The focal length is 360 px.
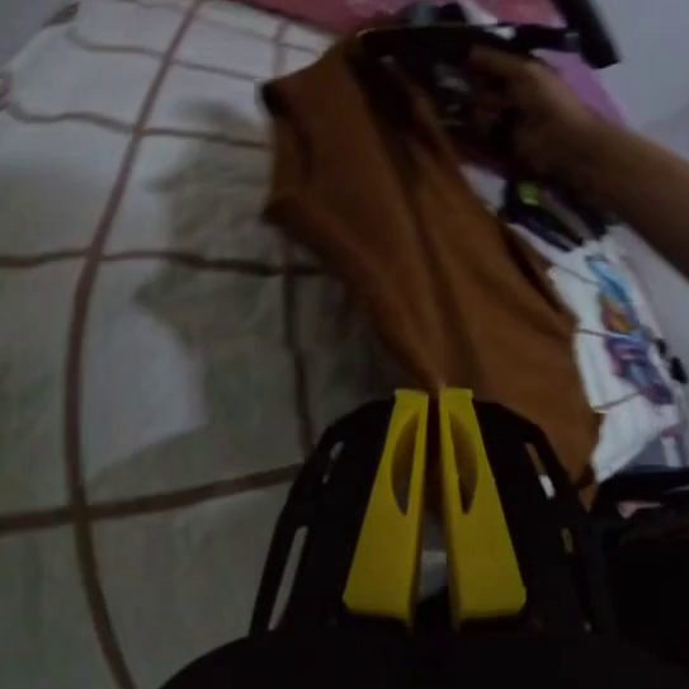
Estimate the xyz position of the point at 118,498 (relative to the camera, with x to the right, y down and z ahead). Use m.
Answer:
(-0.186, 0.112, 0.240)

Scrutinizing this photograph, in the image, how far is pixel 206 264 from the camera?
34.9cm

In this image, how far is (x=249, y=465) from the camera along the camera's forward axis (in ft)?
0.98

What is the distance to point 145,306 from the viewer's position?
0.30 metres

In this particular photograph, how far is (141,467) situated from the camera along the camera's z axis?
258mm

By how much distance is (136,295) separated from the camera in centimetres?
30.4

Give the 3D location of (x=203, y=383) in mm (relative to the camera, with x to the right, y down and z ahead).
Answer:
(-126, 31, 307)

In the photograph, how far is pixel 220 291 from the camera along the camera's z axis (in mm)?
347

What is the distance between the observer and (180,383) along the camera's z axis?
0.30m

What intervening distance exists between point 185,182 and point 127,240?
0.334 ft

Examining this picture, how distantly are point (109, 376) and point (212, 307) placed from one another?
4.48 inches

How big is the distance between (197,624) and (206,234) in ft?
1.19

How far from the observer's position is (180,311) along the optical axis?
32.0 centimetres

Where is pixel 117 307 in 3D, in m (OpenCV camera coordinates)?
(-0.205, -0.038, 0.291)

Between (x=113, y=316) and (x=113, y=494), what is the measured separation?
0.15 meters

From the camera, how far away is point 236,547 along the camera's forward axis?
266mm

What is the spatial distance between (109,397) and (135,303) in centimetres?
8.6

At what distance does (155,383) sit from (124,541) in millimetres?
130
